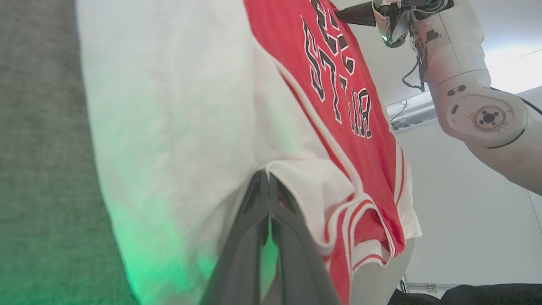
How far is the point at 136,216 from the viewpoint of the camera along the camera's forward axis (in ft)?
0.224

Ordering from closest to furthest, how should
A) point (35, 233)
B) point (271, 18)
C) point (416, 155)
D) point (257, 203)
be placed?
point (35, 233) < point (257, 203) < point (271, 18) < point (416, 155)

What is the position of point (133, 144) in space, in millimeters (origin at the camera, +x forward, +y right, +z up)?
(70, -42, 2)

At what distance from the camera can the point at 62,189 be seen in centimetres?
6.1

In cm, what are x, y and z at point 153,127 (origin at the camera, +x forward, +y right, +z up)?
(7.4, -3.7, 0.8)

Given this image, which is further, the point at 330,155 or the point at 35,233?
the point at 330,155

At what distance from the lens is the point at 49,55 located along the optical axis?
0.201 feet

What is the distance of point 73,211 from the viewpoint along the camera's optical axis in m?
0.061

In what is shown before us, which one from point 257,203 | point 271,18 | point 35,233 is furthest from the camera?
point 271,18

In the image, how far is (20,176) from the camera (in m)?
0.055

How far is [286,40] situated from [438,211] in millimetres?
1323

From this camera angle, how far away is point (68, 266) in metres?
0.061

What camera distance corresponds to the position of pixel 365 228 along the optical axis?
20.9 centimetres

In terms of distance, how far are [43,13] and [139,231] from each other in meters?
0.069

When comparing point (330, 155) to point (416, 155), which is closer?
point (330, 155)

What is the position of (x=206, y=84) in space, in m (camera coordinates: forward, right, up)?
(0.089, -0.025, 0.026)

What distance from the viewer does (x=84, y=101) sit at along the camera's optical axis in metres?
0.063

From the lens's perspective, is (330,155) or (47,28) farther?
(330,155)

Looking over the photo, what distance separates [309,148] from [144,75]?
0.336 ft

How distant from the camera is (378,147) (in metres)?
0.297

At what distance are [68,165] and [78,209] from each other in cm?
1.2

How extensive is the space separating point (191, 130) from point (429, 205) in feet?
4.552
